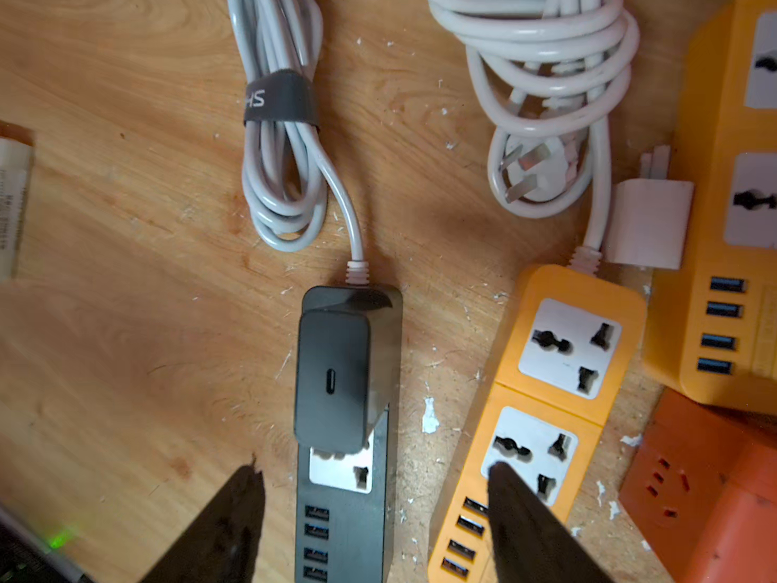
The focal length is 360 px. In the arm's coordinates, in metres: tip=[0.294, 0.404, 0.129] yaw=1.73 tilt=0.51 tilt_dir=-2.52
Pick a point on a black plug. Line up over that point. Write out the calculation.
Black plug: pixel (331, 383)
Going straight down, the gripper lands at: (422, 375)
Error right in the image ≈ -0.024 m
Error up in the image ≈ 0.015 m (as if seen from straight overhead; perspective puts the point's pixel below the landing spot)
Image right, in the arm's axes = (cos(yaw), sin(yaw)) = (cos(1.73), sin(1.73)) = (-0.159, 0.987)
Image up, in the arm's axes = (-sin(yaw), cos(yaw)) = (-0.987, -0.159)
Move = error right * image right + error up * image up = -0.024 * (-0.159, 0.987) + 0.015 * (-0.987, -0.159) = (-0.011, -0.026) m
New position = tip + move = (0.294, 0.404) + (-0.011, -0.026) = (0.283, 0.378) m
Distance to move = sqrt((-0.011)^2 + (-0.026)^2) = 0.028 m
Lined up before moving (within 0.02 m)? 0.028 >= 0.02, so no
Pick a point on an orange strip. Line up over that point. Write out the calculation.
Orange strip: pixel (579, 283)
Going straight down, the gripper lands at: (422, 375)
Error right in the image ≈ 0.072 m
Error up in the image ≈ 0.049 m
Image right, in the arm's axes = (cos(yaw), sin(yaw)) = (cos(1.73), sin(1.73)) = (-0.159, 0.987)
Image up, in the arm's axes = (-sin(yaw), cos(yaw)) = (-0.987, -0.159)
Move = error right * image right + error up * image up = 0.072 * (-0.159, 0.987) + 0.049 * (-0.987, -0.159) = (-0.060, 0.063) m
New position = tip + move = (0.294, 0.404) + (-0.060, 0.063) = (0.234, 0.467) m
Distance to move = sqrt((-0.060)^2 + 0.063^2) = 0.087 m
Lined up before moving (within 0.02 m)? 0.087 >= 0.02, so no
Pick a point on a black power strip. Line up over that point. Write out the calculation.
Black power strip: pixel (343, 542)
Going straight down, the gripper lands at: (422, 375)
Error right in the image ≈ -0.037 m
Error up in the image ≈ -0.077 m
Image right, in the arm's axes = (cos(yaw), sin(yaw)) = (cos(1.73), sin(1.73)) = (-0.159, 0.987)
Image up, in the arm's axes = (-sin(yaw), cos(yaw)) = (-0.987, -0.159)
Move = error right * image right + error up * image up = -0.037 * (-0.159, 0.987) + (-0.077) * (-0.987, -0.159) = (0.082, -0.024) m
New position = tip + move = (0.294, 0.404) + (0.082, -0.024) = (0.376, 0.380) m
Distance to move = sqrt(0.082^2 + (-0.024)^2) = 0.085 m
Lined up before moving (within 0.02 m)? 0.085 >= 0.02, so no
